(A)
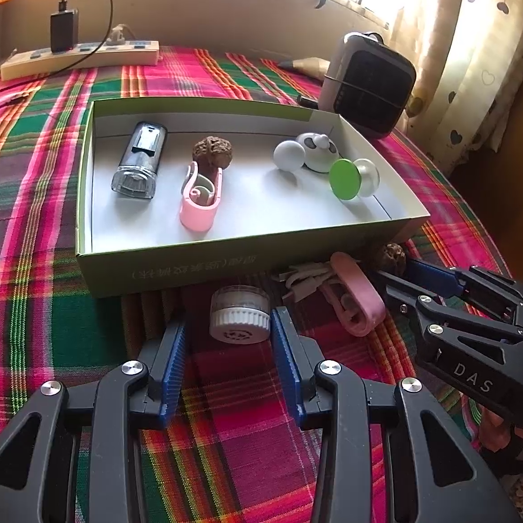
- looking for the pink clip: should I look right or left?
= right
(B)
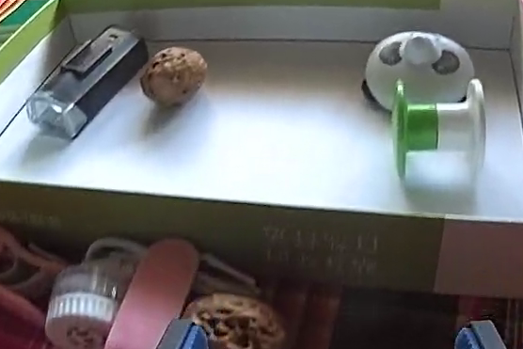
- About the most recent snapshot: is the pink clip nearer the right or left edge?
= left
